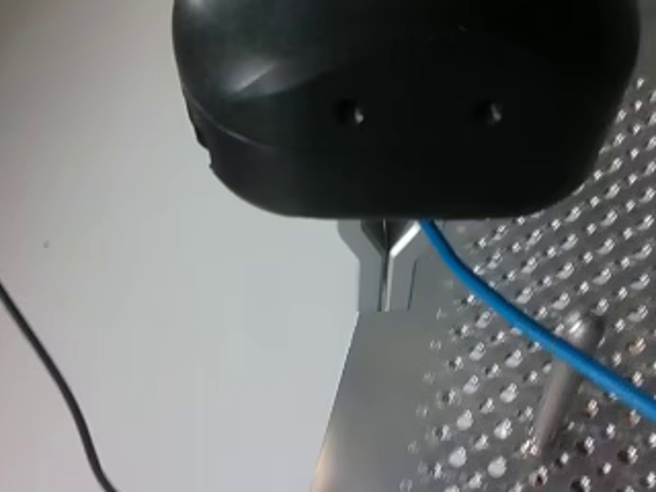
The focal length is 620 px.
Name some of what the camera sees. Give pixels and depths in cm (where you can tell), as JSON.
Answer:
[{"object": "plain post", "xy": [560, 380], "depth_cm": 23.0}, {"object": "blue cable", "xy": [552, 343]}]

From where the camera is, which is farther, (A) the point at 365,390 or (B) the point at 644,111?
(B) the point at 644,111

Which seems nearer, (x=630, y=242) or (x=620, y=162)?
(x=630, y=242)

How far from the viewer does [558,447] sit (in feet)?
1.034

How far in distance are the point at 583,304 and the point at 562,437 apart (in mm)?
77

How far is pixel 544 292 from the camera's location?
35.9 centimetres

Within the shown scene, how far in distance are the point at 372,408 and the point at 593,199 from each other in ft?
0.611

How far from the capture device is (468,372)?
13.55 inches

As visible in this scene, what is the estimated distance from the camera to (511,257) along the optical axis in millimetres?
374

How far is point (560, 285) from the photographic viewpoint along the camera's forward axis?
358 millimetres

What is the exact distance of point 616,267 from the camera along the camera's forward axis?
357 millimetres

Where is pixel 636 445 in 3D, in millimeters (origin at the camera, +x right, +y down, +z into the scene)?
(154, 100, 308)

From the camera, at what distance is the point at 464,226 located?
39.2 centimetres

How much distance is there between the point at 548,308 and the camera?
35.3cm

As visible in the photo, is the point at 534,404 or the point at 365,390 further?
the point at 365,390

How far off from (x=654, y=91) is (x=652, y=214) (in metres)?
0.097

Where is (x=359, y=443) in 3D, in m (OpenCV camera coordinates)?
(0.017, 0.108, 0.337)

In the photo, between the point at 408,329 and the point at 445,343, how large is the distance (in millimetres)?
23
